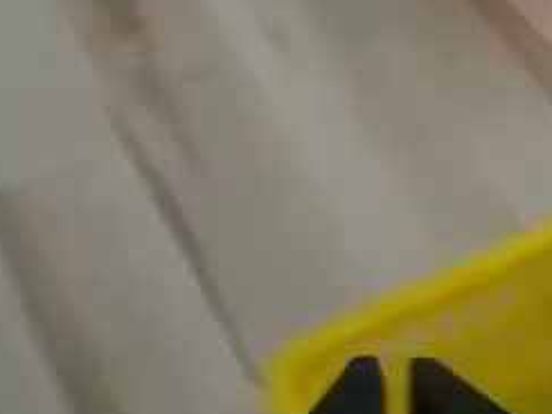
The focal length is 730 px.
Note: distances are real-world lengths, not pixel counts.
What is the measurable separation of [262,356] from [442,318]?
0.195 feet

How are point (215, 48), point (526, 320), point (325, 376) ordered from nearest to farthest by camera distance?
point (325, 376) < point (526, 320) < point (215, 48)

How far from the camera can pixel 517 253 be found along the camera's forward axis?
13.9 cm

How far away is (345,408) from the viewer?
0.084 m

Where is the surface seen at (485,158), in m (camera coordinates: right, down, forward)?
(0.062, -0.014, 0.215)

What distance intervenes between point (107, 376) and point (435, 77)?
0.131 meters

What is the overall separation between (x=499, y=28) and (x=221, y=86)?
9.1 cm

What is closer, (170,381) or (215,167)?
(170,381)

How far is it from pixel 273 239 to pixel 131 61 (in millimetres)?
74

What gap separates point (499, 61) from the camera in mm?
231

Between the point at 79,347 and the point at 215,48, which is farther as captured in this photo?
the point at 215,48

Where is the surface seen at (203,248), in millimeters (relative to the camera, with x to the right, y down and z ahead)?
(-19, 12, 204)

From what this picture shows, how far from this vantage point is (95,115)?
0.736ft

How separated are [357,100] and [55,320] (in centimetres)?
10.7

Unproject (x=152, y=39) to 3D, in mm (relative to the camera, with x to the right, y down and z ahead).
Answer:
(-38, -51, 237)

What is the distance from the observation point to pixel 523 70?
22.9 centimetres

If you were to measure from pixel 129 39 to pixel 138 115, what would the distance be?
0.029 m

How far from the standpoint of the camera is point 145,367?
0.189m

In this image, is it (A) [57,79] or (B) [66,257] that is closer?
(B) [66,257]

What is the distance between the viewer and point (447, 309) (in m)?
0.143

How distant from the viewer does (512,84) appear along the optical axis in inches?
8.92

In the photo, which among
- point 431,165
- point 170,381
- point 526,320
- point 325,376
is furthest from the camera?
point 431,165

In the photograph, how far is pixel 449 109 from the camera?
0.732ft
